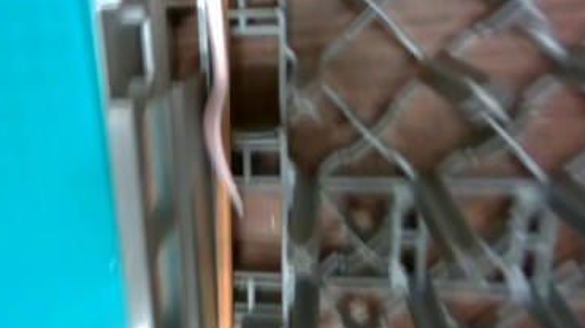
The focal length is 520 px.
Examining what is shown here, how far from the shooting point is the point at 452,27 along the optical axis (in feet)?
0.769

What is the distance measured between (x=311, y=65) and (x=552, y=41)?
0.099 metres

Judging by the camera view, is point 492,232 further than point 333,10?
Yes

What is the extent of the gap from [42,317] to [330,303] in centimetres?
17.6

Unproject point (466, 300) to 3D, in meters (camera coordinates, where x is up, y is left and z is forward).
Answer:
(-0.066, -0.083, 0.264)

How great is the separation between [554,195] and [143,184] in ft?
0.566

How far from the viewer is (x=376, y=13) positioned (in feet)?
0.768

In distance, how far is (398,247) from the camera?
0.256m

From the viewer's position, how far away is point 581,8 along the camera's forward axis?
231 millimetres

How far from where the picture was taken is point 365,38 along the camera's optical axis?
0.777 feet

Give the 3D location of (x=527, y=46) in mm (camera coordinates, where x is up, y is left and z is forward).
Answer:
(50, -97, 236)

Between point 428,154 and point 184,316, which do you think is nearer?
point 184,316

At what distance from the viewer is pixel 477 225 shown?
25.8 cm

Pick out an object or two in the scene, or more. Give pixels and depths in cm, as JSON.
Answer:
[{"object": "fork", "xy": [214, 89], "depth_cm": 22.4}]

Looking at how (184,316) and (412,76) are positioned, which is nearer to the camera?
(184,316)

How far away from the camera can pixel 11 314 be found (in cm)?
29.7

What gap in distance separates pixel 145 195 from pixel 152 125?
0.025m

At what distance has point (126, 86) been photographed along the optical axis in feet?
0.532
